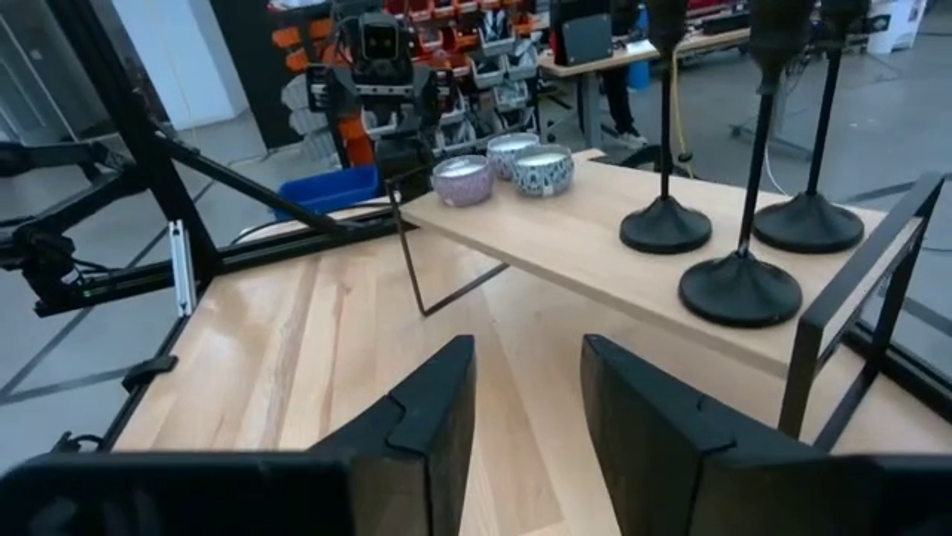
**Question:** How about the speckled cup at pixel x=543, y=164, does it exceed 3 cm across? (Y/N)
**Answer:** Y.

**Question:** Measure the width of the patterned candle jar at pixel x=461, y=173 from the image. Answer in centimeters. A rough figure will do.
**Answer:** 6 cm.

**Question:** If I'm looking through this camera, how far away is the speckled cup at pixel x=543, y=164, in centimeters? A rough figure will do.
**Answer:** 46 cm.

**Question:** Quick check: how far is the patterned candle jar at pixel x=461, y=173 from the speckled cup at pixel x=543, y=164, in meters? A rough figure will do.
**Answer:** 0.09 m.

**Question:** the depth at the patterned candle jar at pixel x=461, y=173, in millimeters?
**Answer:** 505 mm.

